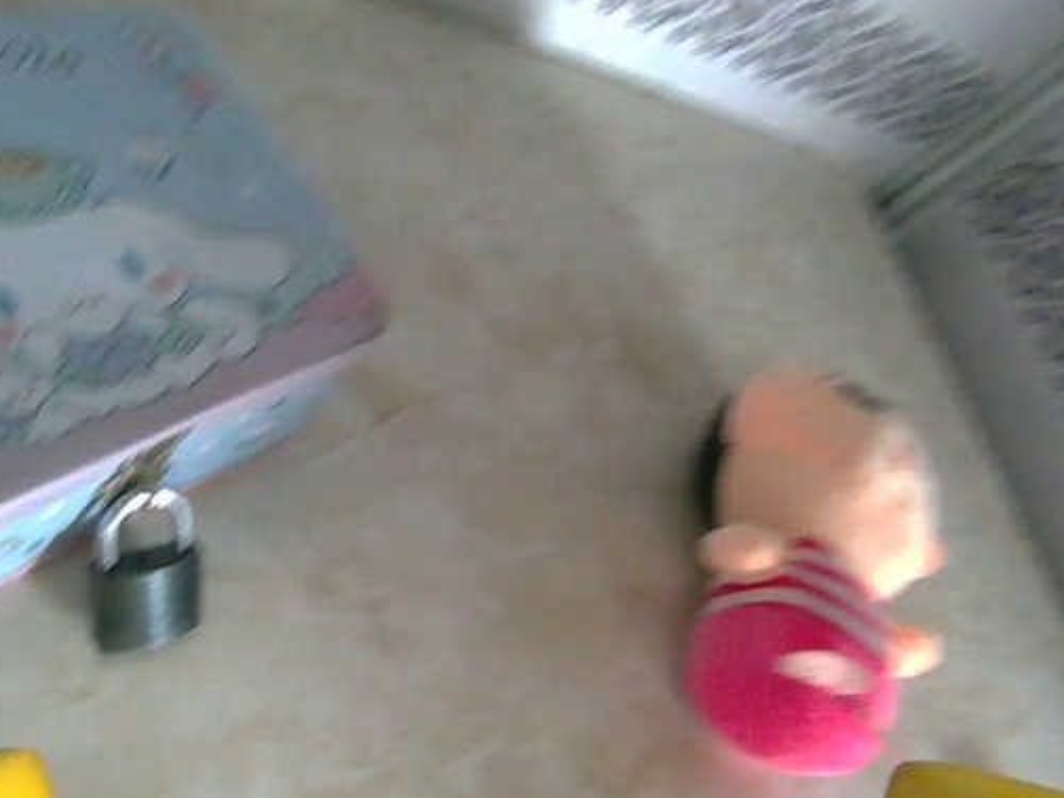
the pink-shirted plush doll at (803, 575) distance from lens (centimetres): 33
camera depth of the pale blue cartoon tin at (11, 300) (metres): 0.20
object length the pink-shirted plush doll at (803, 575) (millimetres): 167
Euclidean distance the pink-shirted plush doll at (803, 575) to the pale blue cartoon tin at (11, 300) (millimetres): 289
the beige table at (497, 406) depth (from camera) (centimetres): 37
